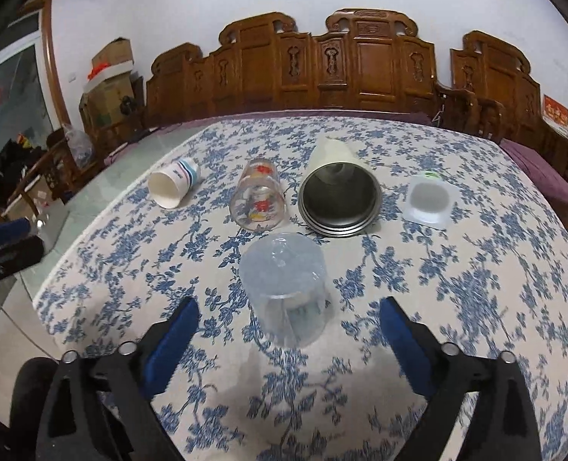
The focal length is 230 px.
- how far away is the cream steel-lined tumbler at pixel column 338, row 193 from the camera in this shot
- About 26.6 cm from the camera.
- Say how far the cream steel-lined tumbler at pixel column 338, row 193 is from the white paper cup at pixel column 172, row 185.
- Just about 25.6 cm.
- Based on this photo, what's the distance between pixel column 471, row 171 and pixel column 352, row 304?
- That's roughly 40.4 cm.
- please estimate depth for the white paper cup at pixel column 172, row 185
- Depth: 34.3 cm.
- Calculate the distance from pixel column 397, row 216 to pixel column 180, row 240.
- That's roughly 29.3 cm.
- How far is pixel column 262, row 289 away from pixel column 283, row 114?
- approx 121.6 cm
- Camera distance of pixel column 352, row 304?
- I'd estimate 20.1 cm.
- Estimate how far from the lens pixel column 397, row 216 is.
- 28.1 cm, roughly.
